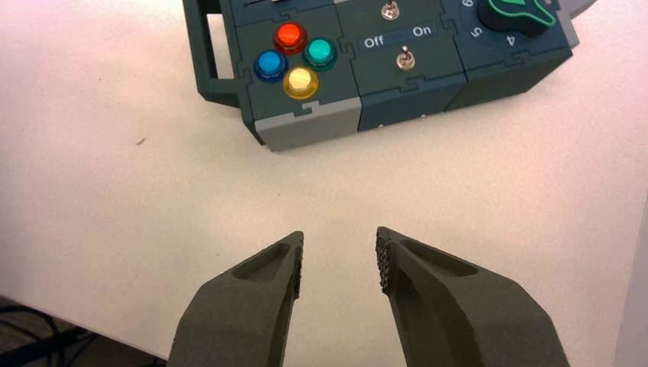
Question: Give a pixel on the box, and its distance along the optical axis in cm.
Answer: (x=306, y=118), 30 centimeters

